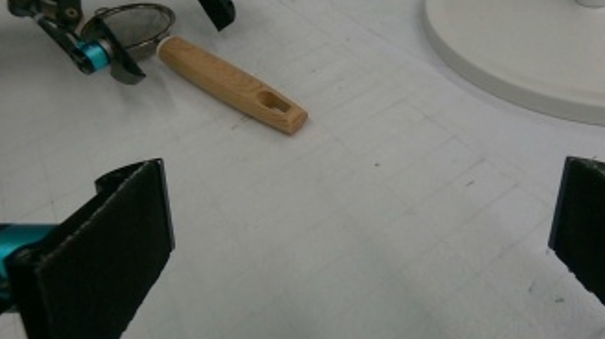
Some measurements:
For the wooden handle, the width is 2.1 cm.
